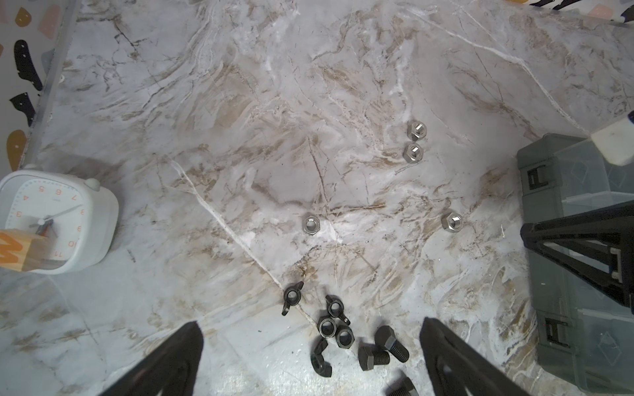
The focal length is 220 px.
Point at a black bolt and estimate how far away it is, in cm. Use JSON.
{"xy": [386, 340], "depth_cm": 25.5}
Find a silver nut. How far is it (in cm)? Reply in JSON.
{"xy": [452, 221], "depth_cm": 31.3}
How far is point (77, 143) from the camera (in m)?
0.275
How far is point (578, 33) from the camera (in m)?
0.416
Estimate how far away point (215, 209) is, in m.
0.281
